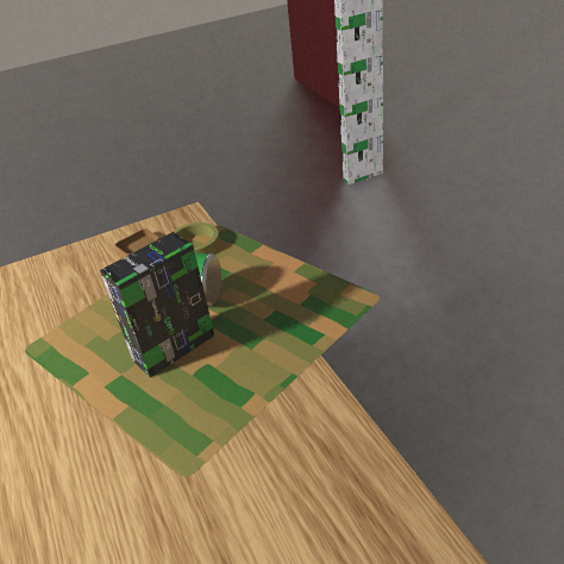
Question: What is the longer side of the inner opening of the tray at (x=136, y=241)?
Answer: 6.9 centimetres.

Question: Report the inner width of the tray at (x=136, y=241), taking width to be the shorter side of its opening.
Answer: 5.2 centimetres.

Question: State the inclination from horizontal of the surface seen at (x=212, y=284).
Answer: 90 degrees.

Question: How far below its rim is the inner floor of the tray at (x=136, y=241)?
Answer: 1.5 centimetres.

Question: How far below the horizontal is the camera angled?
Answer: 38 degrees.

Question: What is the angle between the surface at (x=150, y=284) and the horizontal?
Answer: 90 degrees.

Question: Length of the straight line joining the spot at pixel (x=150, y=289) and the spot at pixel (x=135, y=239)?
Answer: 38.9 centimetres.

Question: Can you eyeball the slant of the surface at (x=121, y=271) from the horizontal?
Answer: 0 degrees.

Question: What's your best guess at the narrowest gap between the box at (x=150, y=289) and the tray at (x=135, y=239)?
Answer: 23.3 centimetres.

